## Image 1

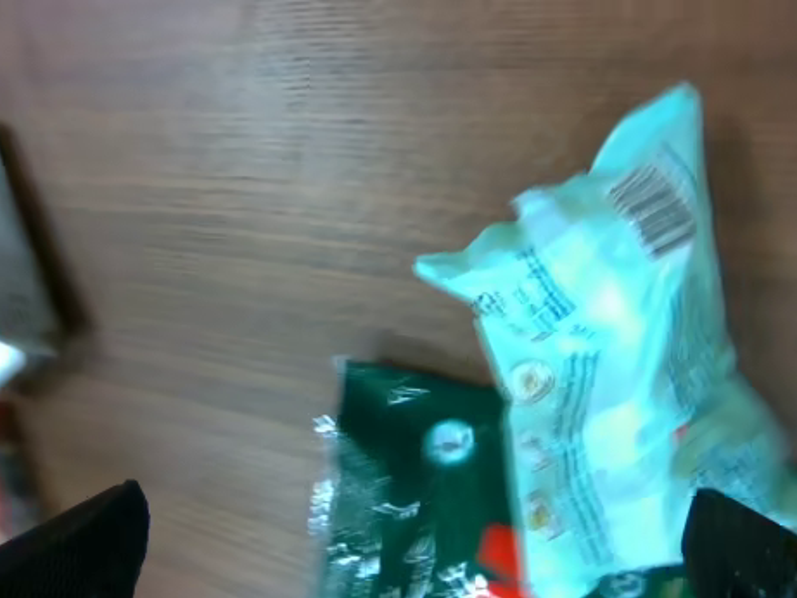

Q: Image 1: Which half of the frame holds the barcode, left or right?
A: right
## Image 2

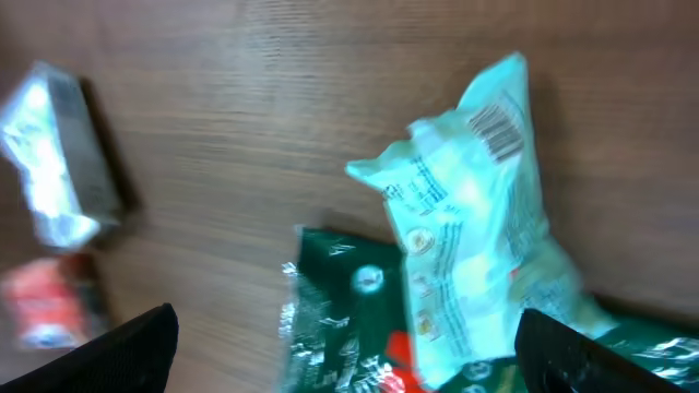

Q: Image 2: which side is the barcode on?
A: right
